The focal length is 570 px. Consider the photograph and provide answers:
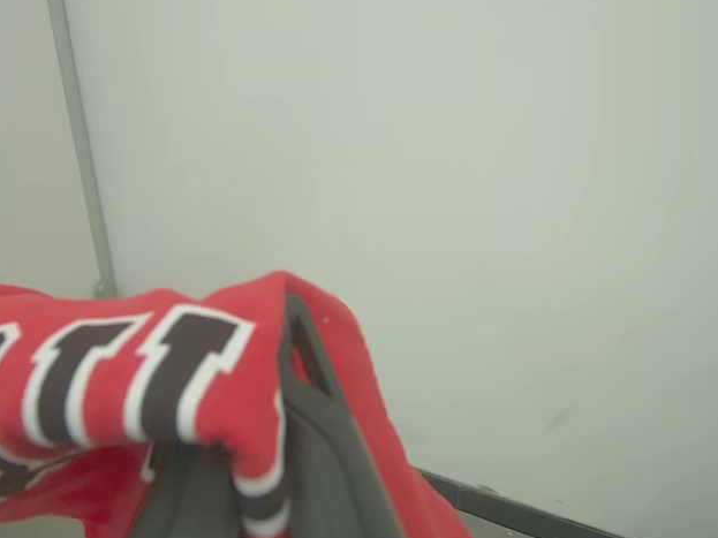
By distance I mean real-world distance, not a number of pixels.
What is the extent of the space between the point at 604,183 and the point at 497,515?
479 millimetres

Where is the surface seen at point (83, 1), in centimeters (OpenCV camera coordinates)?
(-41.4, -41.0, 81.5)

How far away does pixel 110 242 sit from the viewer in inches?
37.99

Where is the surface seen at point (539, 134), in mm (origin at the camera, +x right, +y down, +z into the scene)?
(185, -142, 660)

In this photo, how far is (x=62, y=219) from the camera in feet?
3.013

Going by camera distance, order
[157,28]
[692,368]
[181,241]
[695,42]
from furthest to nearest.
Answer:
1. [181,241]
2. [157,28]
3. [692,368]
4. [695,42]

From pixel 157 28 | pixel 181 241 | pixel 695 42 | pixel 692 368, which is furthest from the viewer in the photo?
pixel 181 241

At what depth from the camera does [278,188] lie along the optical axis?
2.625 feet

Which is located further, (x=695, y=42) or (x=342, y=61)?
(x=342, y=61)

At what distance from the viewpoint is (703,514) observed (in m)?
0.737

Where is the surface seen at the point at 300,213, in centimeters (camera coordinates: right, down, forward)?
(-8.3, -7.7, 80.2)

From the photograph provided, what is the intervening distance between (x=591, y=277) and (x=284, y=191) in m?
0.388

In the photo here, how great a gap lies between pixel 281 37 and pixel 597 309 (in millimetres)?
491

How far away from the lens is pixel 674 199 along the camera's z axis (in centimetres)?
63.6

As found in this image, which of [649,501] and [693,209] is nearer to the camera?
[693,209]

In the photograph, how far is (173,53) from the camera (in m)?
0.790

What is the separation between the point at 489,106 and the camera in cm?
66.7

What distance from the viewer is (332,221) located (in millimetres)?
785

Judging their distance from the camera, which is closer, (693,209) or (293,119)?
(693,209)

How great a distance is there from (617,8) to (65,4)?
0.749m

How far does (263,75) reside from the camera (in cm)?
75.1

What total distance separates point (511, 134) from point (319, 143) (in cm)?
22.9

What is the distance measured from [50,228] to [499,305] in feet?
2.343
